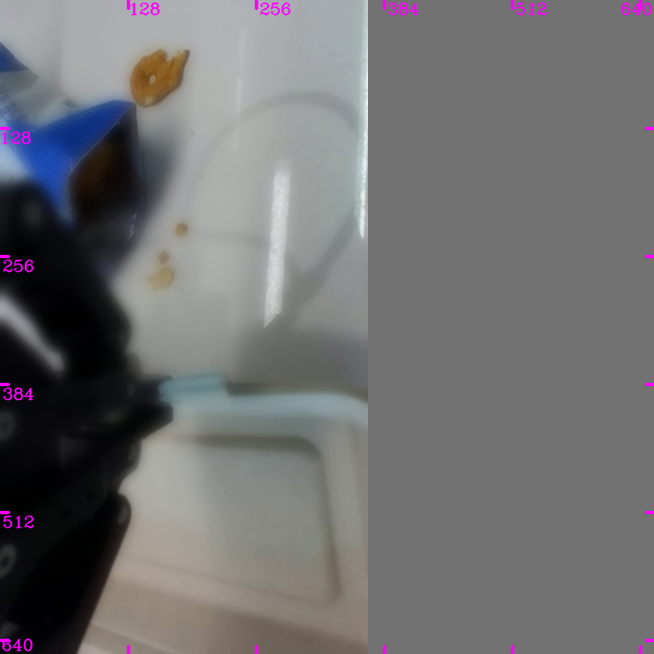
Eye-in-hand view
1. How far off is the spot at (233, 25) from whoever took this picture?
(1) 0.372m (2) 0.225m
(2) 0.225m
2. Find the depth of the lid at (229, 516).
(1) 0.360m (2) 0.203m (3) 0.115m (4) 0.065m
(2) 0.203m
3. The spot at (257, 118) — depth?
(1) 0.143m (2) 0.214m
(2) 0.214m
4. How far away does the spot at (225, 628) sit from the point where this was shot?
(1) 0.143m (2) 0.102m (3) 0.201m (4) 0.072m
(3) 0.201m
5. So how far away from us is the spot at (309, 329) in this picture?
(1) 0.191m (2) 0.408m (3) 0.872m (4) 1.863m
(1) 0.191m
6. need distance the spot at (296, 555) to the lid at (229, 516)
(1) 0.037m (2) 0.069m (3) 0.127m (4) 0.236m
(1) 0.037m
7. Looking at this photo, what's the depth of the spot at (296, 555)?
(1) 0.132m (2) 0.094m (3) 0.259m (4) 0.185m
(4) 0.185m
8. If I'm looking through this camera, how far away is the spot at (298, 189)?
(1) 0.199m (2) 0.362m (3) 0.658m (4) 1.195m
(1) 0.199m
